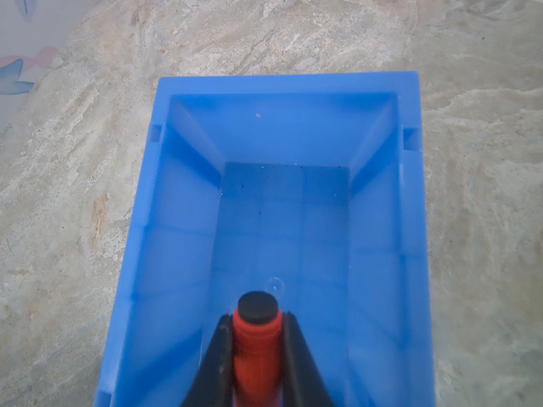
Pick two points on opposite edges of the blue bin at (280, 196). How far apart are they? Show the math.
True span: about 15.2 cm
Edges: (127, 239), (425, 239)
Span in the image = 425 - 127 = 298 px
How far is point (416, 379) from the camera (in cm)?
10.0
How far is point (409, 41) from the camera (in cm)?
24.8
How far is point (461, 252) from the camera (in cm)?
19.9
